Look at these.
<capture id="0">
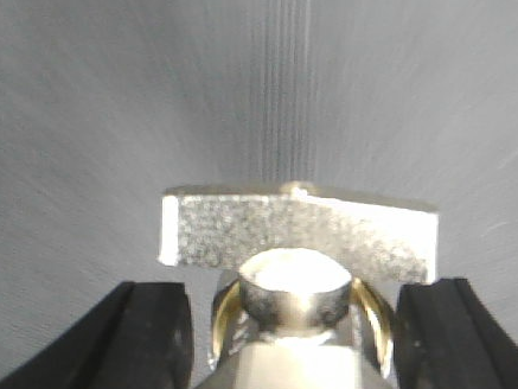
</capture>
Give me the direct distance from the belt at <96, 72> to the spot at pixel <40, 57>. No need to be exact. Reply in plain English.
The actual distance between the belt at <96, 72> and the spot at pixel <40, 57> is close to 19 mm.

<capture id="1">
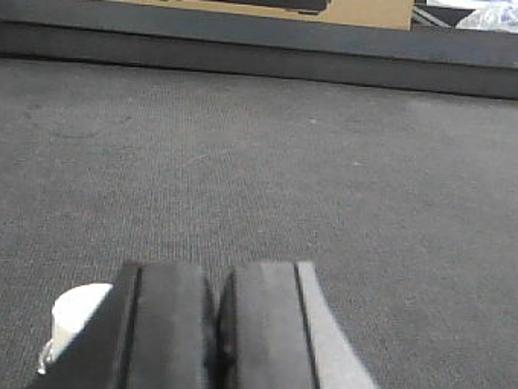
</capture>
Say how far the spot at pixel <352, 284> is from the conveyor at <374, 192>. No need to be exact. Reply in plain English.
The spot at pixel <352, 284> and the conveyor at <374, 192> are 154 mm apart.

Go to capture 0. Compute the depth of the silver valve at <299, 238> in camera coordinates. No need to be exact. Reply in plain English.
From the lens, the silver valve at <299, 238> is about 98 mm away.

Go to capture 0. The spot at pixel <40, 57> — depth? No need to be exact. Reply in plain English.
The spot at pixel <40, 57> appears at a camera distance of 197 mm.

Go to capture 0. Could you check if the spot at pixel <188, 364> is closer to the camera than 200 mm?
Yes.

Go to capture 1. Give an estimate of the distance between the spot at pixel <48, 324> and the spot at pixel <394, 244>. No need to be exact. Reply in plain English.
The actual distance between the spot at pixel <48, 324> and the spot at pixel <394, 244> is close to 242 mm.

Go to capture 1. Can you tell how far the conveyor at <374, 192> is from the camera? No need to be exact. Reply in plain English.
The estimated depth of the conveyor at <374, 192> from the camera is 606 mm.

